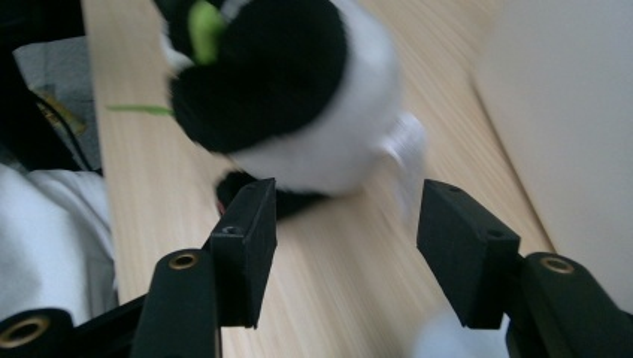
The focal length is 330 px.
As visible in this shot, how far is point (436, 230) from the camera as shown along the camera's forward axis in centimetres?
9.1

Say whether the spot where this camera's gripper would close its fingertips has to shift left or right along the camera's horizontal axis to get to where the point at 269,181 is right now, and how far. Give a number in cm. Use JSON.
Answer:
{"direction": "left", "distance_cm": 2.3}

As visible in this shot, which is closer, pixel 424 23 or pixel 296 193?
pixel 296 193

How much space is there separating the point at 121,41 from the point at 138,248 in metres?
0.258

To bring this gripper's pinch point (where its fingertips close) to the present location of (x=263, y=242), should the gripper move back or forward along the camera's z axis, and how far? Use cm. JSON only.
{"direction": "back", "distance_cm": 2.8}

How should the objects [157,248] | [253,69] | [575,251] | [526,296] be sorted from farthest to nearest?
[157,248], [575,251], [253,69], [526,296]

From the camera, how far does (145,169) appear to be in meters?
0.281

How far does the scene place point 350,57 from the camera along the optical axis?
0.490 feet

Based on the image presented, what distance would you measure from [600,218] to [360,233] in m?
0.141

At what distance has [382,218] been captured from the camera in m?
0.246

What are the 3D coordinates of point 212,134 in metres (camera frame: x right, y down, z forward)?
(-0.045, -0.019, 0.140)

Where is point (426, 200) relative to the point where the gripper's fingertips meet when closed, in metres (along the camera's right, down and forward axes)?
(0.025, 0.000, -0.014)

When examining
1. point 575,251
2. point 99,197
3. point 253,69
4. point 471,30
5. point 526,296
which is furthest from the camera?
point 99,197

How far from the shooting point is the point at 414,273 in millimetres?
225

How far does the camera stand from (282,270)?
0.759ft

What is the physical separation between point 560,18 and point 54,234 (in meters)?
0.437

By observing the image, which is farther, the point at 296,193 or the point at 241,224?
the point at 296,193

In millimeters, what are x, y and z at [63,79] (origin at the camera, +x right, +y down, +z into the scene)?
(-1026, -403, 1307)

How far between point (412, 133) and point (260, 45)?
0.097m

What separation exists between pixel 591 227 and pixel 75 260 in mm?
406

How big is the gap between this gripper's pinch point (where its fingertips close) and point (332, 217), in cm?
13.8

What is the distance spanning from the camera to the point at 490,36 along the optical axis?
25.8cm

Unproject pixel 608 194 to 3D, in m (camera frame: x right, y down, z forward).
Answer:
(0.154, 0.008, 0.170)

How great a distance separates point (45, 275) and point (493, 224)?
365 mm

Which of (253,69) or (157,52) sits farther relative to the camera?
(157,52)

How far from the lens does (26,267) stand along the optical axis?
29.0 cm

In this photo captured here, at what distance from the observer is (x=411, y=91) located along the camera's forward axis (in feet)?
1.000
